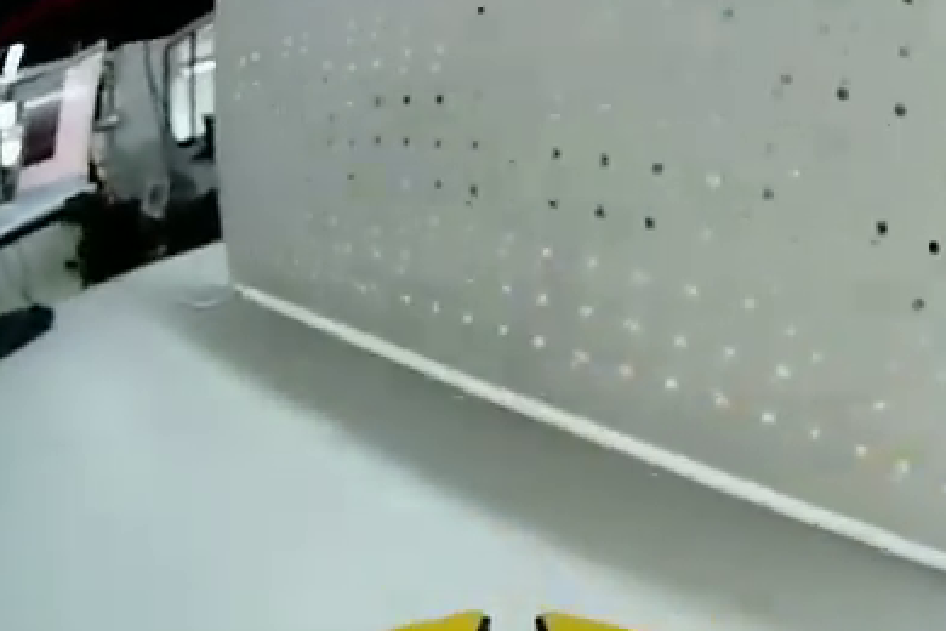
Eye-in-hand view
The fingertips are 6.3 cm off the work surface.
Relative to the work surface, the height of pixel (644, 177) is 14.8 cm.
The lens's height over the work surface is 17.4 cm.
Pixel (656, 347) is 6.7 cm above the work surface.
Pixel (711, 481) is 0.0 cm above the work surface.
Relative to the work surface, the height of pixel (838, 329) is 10.3 cm.
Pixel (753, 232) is 13.4 cm above the work surface.
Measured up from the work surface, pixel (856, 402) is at 7.3 cm.
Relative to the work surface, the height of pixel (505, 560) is 0.0 cm.
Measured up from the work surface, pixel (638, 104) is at 18.1 cm.
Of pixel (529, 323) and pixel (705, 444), pixel (529, 323) is higher.
